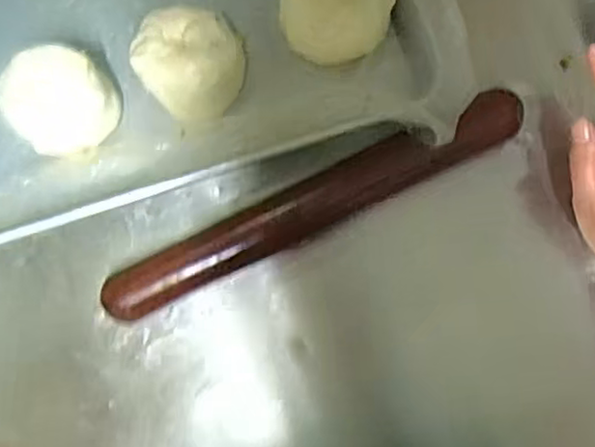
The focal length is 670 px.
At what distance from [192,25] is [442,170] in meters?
0.21

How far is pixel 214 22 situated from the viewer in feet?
1.55

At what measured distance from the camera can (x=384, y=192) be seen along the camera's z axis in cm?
51.0

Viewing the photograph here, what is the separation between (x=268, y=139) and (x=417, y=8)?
14.1 centimetres

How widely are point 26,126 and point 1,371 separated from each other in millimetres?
180

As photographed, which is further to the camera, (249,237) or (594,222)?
(249,237)

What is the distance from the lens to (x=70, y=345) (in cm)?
50.2

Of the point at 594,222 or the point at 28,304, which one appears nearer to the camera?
the point at 594,222

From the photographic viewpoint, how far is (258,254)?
1.644 feet

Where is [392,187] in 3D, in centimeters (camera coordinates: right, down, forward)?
(7.3, -2.7, 50.9)

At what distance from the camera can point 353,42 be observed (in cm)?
48.1

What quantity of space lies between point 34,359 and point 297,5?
32.2 centimetres

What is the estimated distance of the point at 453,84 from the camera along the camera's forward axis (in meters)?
0.45

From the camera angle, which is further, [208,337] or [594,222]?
[208,337]

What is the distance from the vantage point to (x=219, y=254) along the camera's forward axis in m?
0.49

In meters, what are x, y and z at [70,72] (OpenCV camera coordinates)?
(-0.155, -0.103, 0.471)

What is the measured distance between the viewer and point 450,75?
1.498 ft

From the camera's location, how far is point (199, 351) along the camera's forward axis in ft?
1.63

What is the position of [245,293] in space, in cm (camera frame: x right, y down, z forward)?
(-3.8, 5.2, 50.2)

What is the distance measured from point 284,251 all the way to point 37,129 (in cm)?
19.6

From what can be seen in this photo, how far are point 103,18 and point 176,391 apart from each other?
29.6cm
